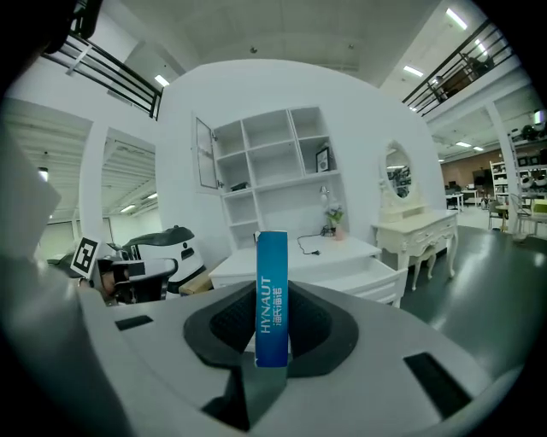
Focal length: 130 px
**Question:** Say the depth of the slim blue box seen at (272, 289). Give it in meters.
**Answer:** 0.09 m, roughly.

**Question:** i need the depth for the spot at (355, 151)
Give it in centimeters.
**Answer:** The depth is 107 cm.

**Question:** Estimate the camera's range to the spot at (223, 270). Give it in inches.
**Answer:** 29 in from the camera.

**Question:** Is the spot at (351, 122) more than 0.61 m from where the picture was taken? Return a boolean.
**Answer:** true

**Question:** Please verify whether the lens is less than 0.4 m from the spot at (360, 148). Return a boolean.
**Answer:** false

